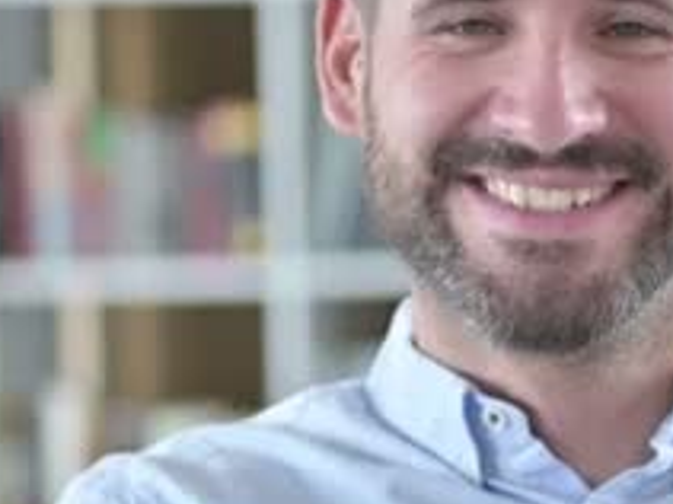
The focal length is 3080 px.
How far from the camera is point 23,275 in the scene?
4.63 m

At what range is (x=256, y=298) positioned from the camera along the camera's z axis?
464cm

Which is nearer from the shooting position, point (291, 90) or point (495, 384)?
point (495, 384)

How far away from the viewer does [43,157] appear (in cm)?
461

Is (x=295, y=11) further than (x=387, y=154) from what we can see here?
Yes

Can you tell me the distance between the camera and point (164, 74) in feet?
15.9

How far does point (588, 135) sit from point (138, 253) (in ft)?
10.7

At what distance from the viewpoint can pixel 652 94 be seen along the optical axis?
4.69 ft

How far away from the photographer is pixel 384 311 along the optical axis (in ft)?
15.6

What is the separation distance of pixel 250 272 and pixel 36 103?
0.40m

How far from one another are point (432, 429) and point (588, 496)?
9 centimetres

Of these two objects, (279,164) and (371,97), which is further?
(279,164)

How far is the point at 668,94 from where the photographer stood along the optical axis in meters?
1.43

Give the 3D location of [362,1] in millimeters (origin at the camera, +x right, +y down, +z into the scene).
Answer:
(13, -125, 1537)

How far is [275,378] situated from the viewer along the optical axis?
15.3 ft

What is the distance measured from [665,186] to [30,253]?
3265 mm

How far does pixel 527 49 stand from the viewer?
4.70ft

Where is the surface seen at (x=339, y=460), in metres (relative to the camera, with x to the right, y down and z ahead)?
(0.00, 0.11, 1.58)

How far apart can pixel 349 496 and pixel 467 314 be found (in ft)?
0.42

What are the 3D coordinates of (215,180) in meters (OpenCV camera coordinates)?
(-0.18, -0.11, 4.63)

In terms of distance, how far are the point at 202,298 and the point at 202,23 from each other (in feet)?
1.58
